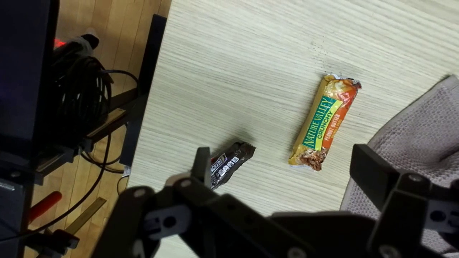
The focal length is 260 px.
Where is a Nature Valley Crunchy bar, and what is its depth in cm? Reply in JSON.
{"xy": [337, 92], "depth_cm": 30.7}
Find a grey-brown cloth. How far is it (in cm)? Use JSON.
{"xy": [415, 142], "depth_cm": 34.3}
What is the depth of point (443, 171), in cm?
32.3
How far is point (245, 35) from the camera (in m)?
0.317
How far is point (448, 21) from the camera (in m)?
0.303
